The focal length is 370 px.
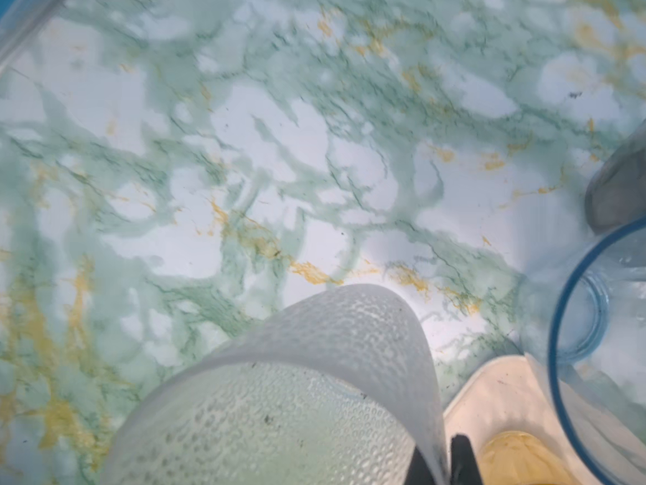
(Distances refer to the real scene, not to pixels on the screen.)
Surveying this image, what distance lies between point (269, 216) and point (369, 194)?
71 mm

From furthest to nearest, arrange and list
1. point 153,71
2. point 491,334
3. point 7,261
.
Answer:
point 7,261, point 153,71, point 491,334

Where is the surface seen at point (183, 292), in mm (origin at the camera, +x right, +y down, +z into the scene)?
(-89, 33, 297)

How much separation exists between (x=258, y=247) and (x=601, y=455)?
231 millimetres

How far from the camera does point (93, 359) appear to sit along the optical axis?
31.4 cm

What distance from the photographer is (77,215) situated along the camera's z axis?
0.33 metres

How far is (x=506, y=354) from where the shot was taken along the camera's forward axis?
0.22 m

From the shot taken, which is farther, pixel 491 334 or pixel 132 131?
pixel 132 131

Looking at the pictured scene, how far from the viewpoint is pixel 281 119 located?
0.28 metres

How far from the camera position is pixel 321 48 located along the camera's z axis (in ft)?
0.91

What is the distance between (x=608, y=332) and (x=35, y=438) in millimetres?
391

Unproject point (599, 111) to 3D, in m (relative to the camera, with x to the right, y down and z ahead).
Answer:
(0.181, -0.083, 0.209)

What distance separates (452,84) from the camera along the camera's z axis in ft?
0.80

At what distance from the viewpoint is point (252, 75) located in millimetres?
292

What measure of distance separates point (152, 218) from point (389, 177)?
17.0 cm

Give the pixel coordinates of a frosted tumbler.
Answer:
(277, 470)

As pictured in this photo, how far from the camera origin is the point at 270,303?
276 mm

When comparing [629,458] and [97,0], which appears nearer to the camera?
[629,458]
